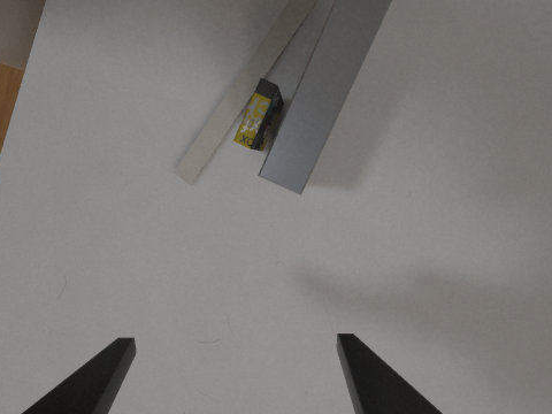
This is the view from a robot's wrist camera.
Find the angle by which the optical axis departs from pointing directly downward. About 9°.
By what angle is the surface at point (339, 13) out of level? About 1°.
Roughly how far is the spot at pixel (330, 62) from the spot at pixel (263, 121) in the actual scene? About 1.4 inches.
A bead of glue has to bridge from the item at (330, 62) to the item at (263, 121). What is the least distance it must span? About 0.3 inches.
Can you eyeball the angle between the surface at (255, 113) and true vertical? About 89°.
